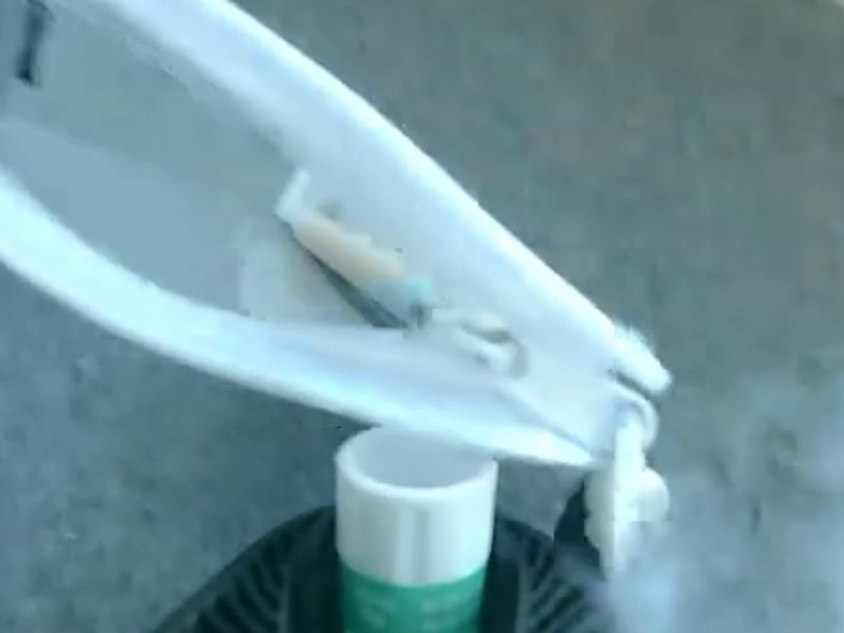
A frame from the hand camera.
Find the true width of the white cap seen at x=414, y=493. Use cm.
2.1 centimetres
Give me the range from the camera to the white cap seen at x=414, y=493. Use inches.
4.2 inches
